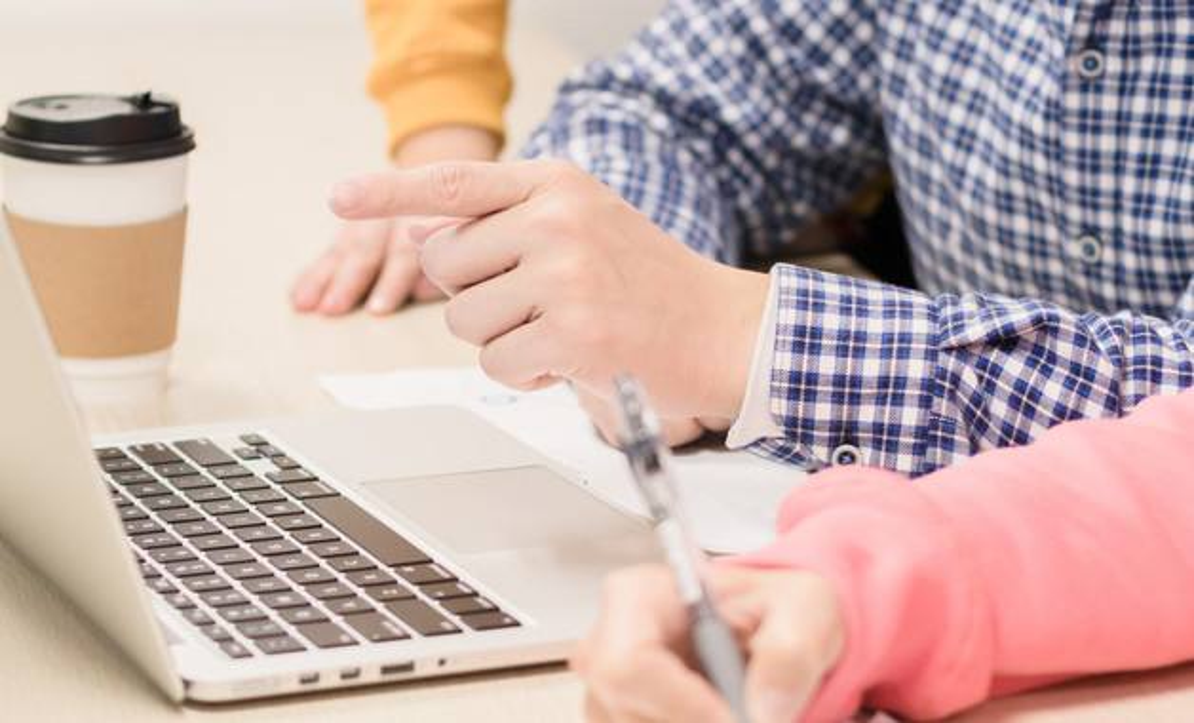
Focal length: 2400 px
The picture puts the laptop keyboard at (278, 552) at a depth of 89 centimeters.
In the real scene, the shirt cuff at (759, 383) and the laptop key at (367, 531) are separated by 20 centimeters, point to point.
The depth of the document on desk at (578, 448) is 105 centimeters.
The 3D distance between the laptop keyboard at (278, 552) and the document on desk at (578, 448) comes to 20 centimeters.
The estimated depth of the surface at (369, 429) from the camera is 104 centimeters.
The real-world distance between the surface at (242, 600) and the surface at (369, 429) is approximately 20 centimeters.
The depth at the surface at (907, 524) is 81 centimeters.
Between the shirt cuff at (759, 383) and the surface at (951, 541), the nearer to the camera turns out to be the surface at (951, 541).
